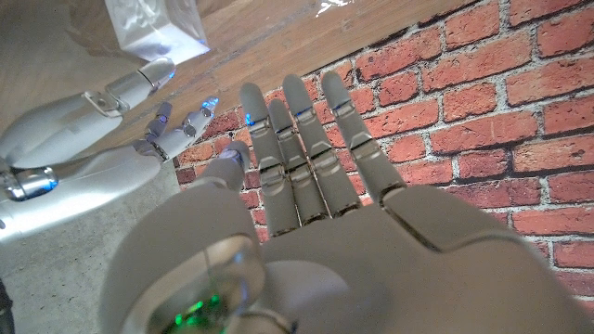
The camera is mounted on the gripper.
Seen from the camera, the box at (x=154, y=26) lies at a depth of 165 millimetres.
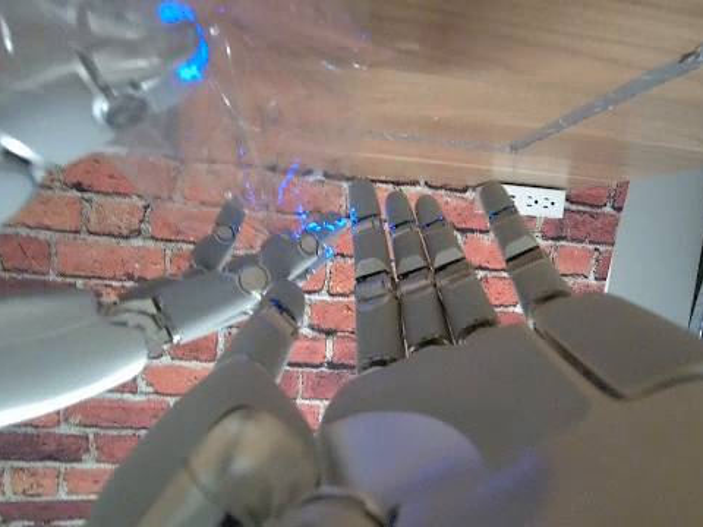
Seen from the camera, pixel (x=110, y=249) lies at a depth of 628 millimetres.
